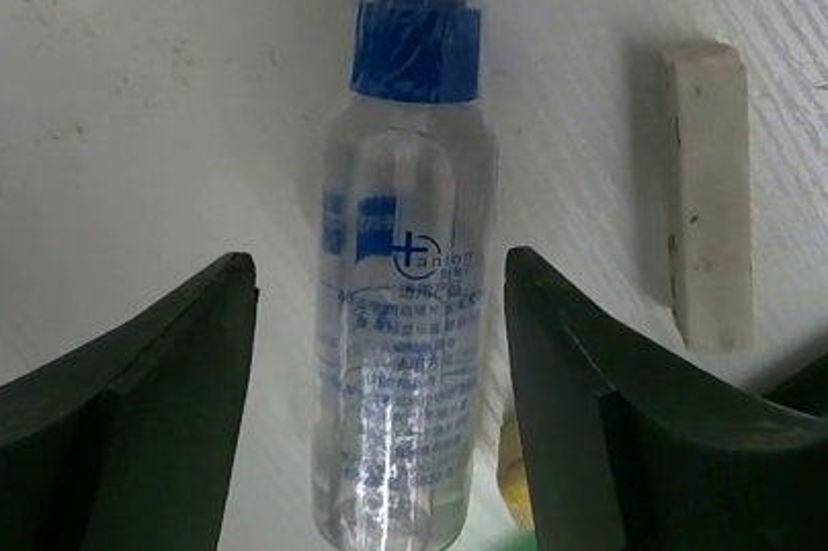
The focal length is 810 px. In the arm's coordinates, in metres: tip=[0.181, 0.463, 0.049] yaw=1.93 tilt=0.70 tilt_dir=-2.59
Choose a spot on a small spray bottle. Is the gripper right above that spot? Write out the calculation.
Small spray bottle: at (408, 341)
Spot straight below the gripper: (379, 266)
Gap right in the picture ~ 0.006 m
Gap up in the picture ~ -0.012 m
Picture right, in the arm's axes = (cos(yaw), sin(yaw)) = (cos(1.93), sin(1.93)) = (-0.352, 0.936)
Picture up, in the arm's axes = (-sin(yaw), cos(yaw)) = (-0.936, -0.352)
Move = gap right * picture right + gap up * picture up = 0.006 * (-0.352, 0.936) + (-0.012) * (-0.936, -0.352) = (0.009, 0.010) m
Goal = tip + move = (0.181, 0.463) + (0.009, 0.010) = (0.190, 0.473) m
Length of the move = sqrt(0.009**2 + 0.010**2) = 0.013 m
Lined up (within 0.02 m)? 0.013 < 0.02, so yes
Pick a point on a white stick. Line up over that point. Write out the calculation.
White stick: at (708, 193)
Spot straight below the gripper: (379, 266)
Gap right in the picture ~ 0.058 m
Gap up in the picture ~ 0.015 m
Picture right, in the arm's axes = (cos(yaw), sin(yaw)) = (cos(1.93), sin(1.93)) = (-0.352, 0.936)
Picture up, in the arm's axes = (-sin(yaw), cos(yaw)) = (-0.936, -0.352)
Move = gap right * picture right + gap up * picture up = 0.058 * (-0.352, 0.936) + 0.015 * (-0.936, -0.352) = (-0.034, 0.049) m
Goal = tip + move = (0.181, 0.463) + (-0.034, 0.049) = (0.147, 0.512) m
Length of the move = sqrt((-0.034)**2 + 0.049**2) = 0.060 m
Lined up before the move (within 0.02 m)? 0.060 >= 0.02, so no
